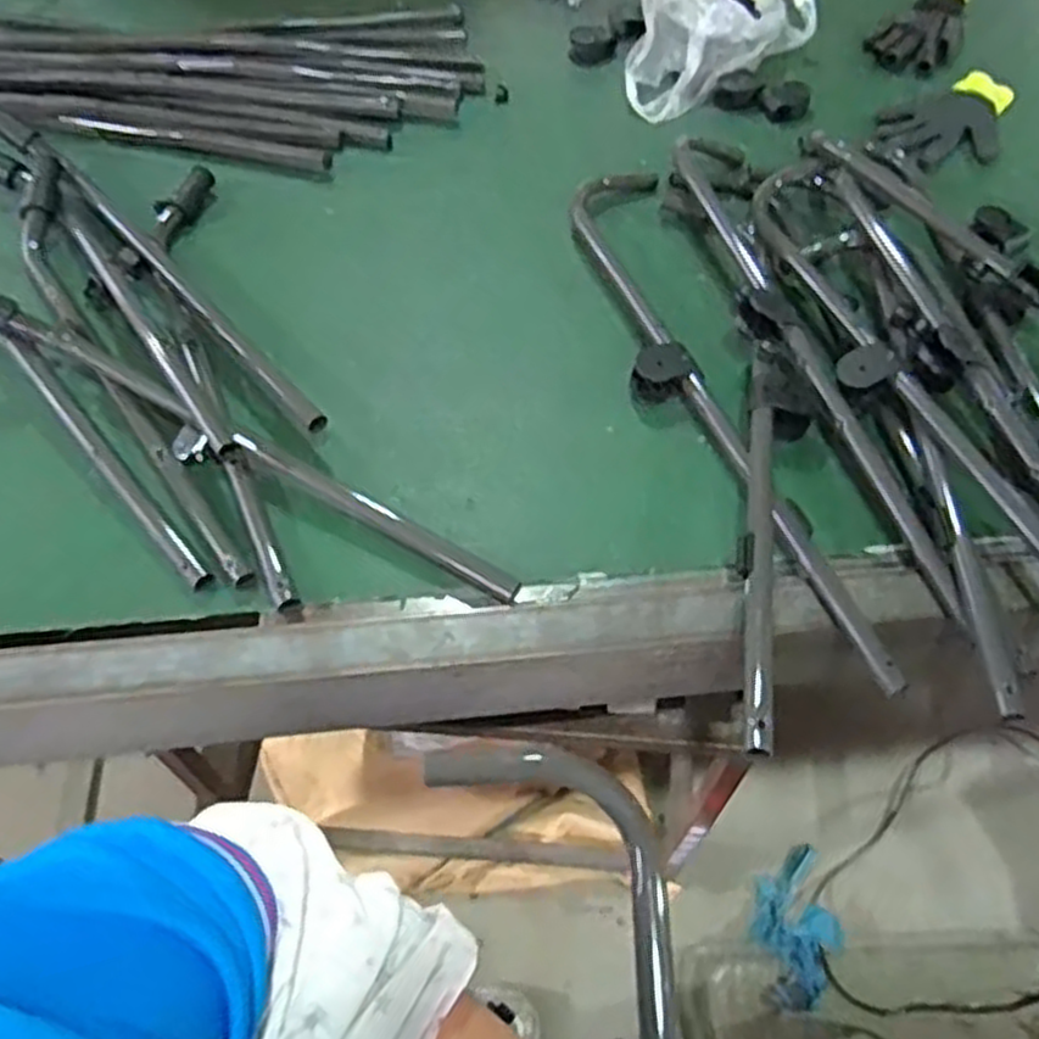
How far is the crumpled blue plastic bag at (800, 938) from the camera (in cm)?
132.7
